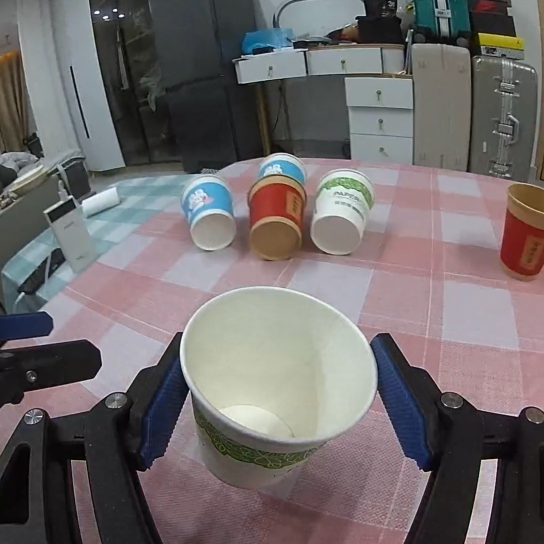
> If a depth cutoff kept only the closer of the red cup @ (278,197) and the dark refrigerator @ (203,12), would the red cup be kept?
yes
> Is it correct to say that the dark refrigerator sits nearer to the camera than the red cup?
no
